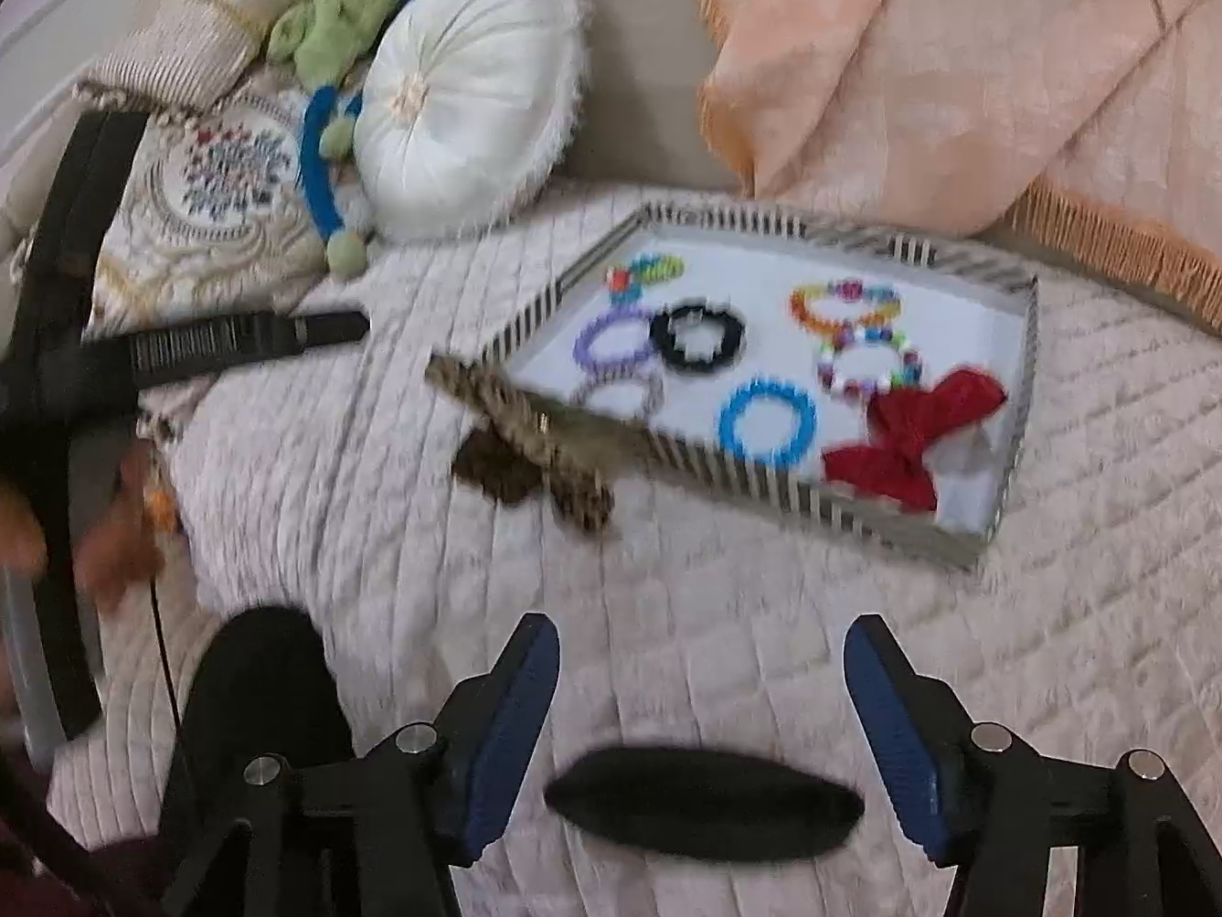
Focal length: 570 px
1. Checking: how far is the red bow @ [908, 421] from the peach fringed throw @ [853, 13]?
34.9 cm
2. Tell me which of the peach fringed throw and the red bow sits nearer to the lens.
the red bow
3. Tell me if the black scrunchie would slide into a 3 cm opening without touching the sides. Yes or no?
no
4. Estimate depth: the black scrunchie.
37.0 cm
